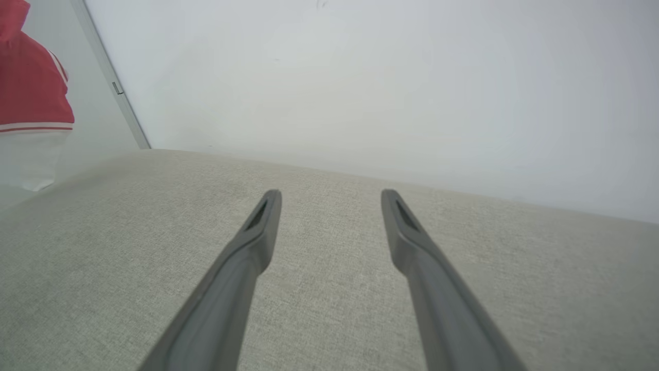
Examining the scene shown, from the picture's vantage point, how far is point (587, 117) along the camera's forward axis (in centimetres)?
38.3

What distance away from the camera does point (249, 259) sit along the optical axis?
0.079 meters

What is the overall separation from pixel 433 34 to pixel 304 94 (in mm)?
265

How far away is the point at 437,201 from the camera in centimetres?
34.4

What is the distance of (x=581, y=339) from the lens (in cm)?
17.9

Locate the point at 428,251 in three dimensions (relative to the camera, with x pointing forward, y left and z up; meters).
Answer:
(0.074, -0.030, -0.020)

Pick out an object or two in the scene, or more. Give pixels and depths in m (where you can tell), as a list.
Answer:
- garment [28,82]
- grey corner strip [111,82]: 0.703 m

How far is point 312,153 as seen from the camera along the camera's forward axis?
1.988ft

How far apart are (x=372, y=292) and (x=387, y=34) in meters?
0.412

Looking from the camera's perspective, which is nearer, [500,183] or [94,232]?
[94,232]

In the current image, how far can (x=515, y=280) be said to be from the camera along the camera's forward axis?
226 mm

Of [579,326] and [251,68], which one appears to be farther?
[251,68]

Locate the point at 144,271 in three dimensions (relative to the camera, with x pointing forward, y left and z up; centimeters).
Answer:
(25.1, 18.7, -9.1)

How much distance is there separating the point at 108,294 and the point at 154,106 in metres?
0.667

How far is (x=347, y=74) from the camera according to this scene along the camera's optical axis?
1.588 ft

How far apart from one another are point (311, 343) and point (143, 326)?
14.3 cm

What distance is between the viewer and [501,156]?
1.506 feet

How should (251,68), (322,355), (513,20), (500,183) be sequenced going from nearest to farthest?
1. (322,355)
2. (513,20)
3. (500,183)
4. (251,68)
